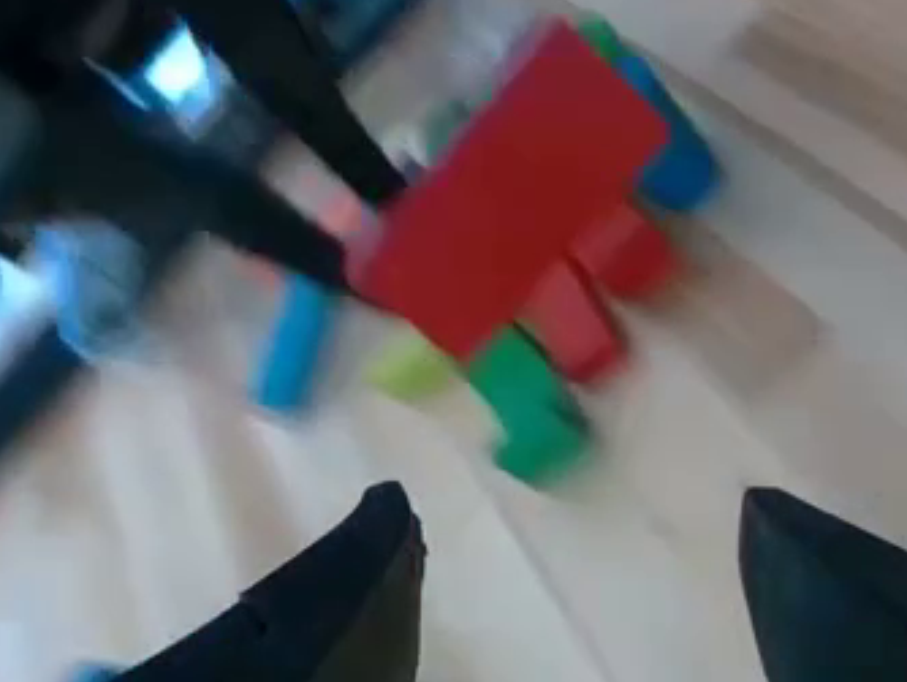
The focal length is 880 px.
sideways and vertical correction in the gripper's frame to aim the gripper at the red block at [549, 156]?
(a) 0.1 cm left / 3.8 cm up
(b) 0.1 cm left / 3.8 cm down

a

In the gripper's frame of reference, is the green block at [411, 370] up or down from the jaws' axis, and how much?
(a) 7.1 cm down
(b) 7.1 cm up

a

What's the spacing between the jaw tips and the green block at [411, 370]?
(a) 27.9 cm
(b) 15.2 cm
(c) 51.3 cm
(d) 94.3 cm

a

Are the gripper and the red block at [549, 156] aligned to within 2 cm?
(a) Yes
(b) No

b

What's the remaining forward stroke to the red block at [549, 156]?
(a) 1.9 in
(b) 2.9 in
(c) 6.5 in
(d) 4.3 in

b

